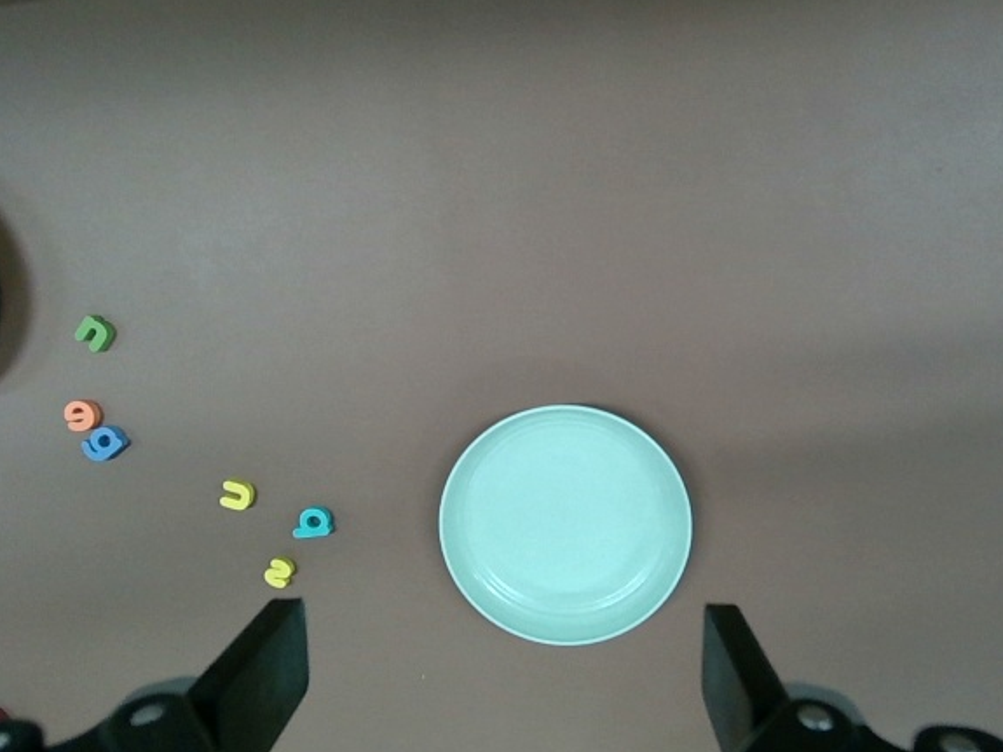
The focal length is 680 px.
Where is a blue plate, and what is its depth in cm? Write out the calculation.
Position in the image: (564, 517)
Edges: (440, 525), (691, 525)
Apparent span = 691 − 440 = 251 px
Actual span ≈ 19.7 cm
Distance = focal length × actual span / apparent span = 680 × 19.7 / 251 = 53.4 cm
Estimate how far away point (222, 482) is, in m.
0.56
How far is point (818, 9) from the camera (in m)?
0.48
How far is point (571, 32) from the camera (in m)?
0.49
